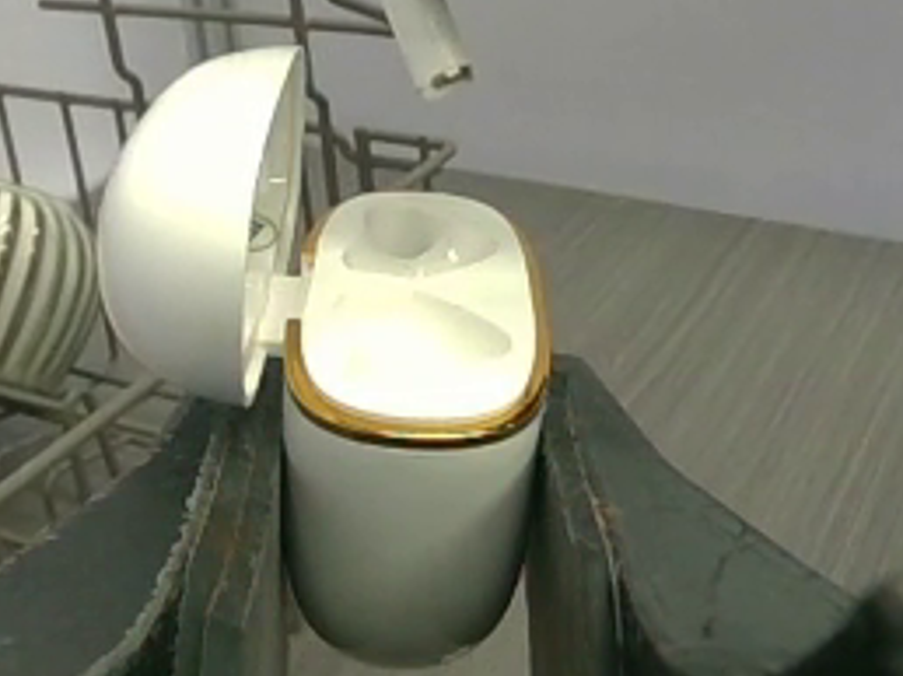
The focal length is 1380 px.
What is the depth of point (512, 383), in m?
0.12
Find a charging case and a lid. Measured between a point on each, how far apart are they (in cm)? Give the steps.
Charging case: at (407, 320), depth ≈ 12.1 cm
Lid: at (204, 190), depth ≈ 10.8 cm
Offset across the image ≈ 1.9 cm
Depth offset = 12.1 - 10.8 = 1.3 cm
Total distance = √(offset across the image² + depth offset²) = √(1.9² + 1.3²) = 2.3 cm
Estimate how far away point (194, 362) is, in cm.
11.0
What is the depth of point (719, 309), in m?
0.70
